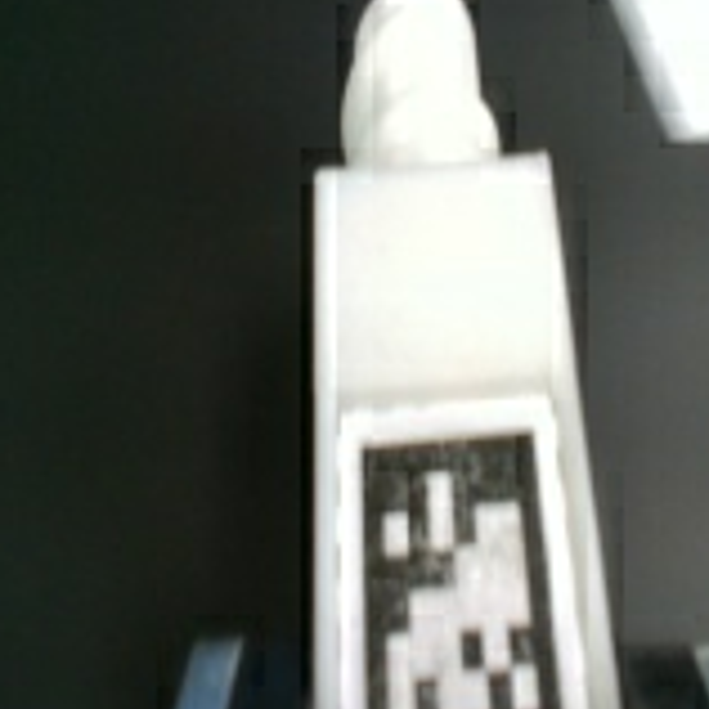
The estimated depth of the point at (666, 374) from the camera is 0.16 m.
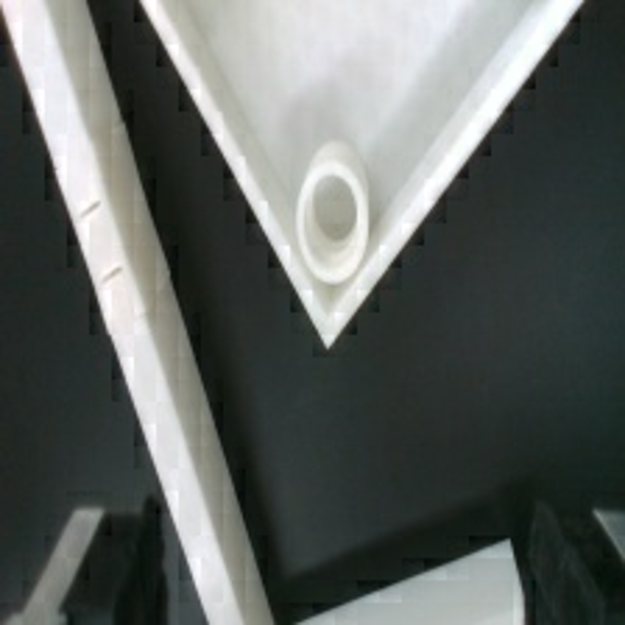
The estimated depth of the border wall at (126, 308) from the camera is 0.22 m.
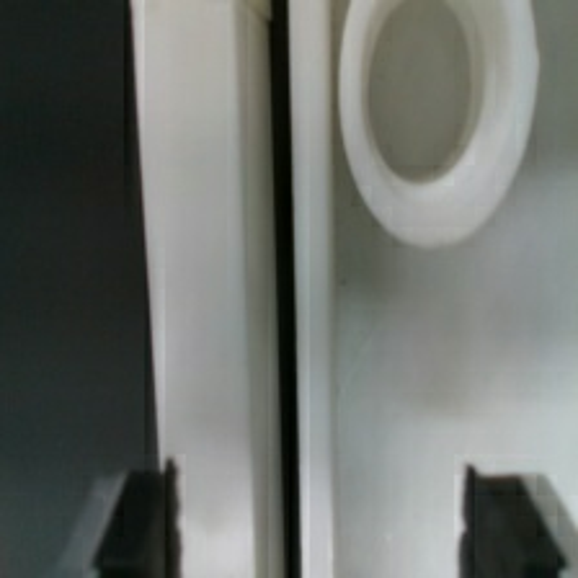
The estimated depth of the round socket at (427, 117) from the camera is 0.10 m.
